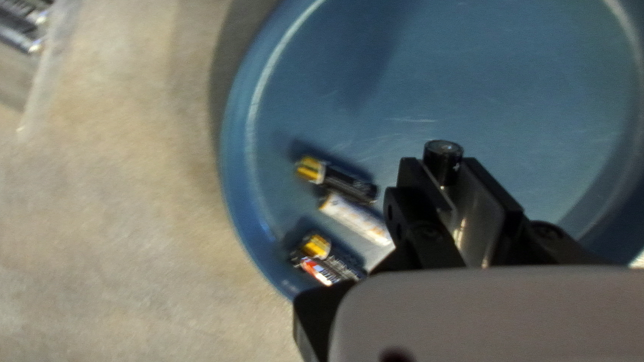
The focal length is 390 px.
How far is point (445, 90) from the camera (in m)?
0.21
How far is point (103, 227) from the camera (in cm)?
25.6
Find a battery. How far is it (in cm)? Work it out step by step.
Location: (442, 155)
Endpoints: (423, 156), (459, 167)
Size in the image = √((459 - 423)² + (167 - 156)²) = 38 px
Actual size ≈ 1.3 cm
Distance from the camera = focal length × actual size / size in the image = 390 × 1.3 / 38 = 13.3 cm
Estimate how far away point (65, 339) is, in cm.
29.9
